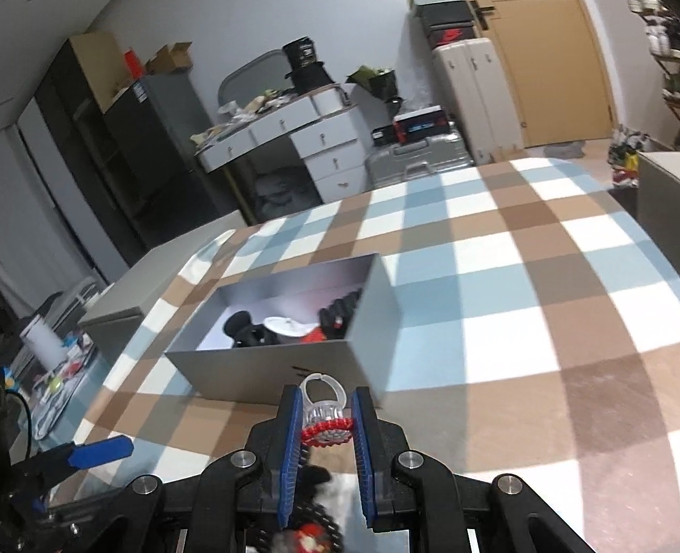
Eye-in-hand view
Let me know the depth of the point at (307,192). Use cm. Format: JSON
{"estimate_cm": 200.3}

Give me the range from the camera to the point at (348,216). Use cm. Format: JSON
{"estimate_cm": 53.5}

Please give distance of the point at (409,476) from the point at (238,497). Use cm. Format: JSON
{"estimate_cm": 4.3}

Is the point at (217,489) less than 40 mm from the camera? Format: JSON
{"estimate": false}

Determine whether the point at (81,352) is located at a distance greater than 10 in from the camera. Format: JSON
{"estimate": true}

